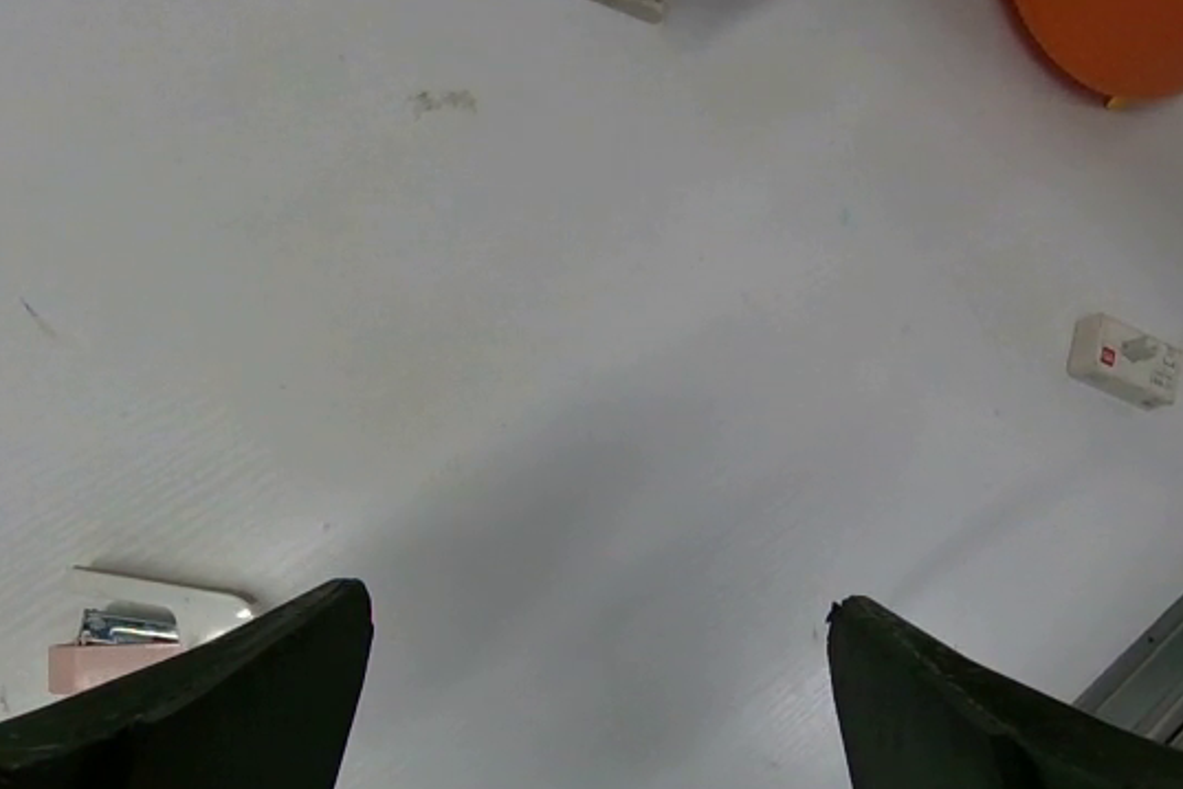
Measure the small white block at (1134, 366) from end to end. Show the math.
Physical size ≈ 5.7 cm
Edge pixels: (1075, 339), (1175, 385)
Size in the image = sqrt((1175 - 1075)^2 + (385 - 339)^2) = 110 px
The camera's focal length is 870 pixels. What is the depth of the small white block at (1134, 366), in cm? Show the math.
Depth = focal length * physical size / size in the image = 870 * 5.7 / 110 = 45.1 cm
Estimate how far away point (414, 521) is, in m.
0.334
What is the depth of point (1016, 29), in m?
0.446
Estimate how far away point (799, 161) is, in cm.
40.0
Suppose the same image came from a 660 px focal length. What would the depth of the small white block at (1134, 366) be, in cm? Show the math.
Depth = focal length * physical size / size in the image = 660 * 5.7 / 110 = 34.2 cm
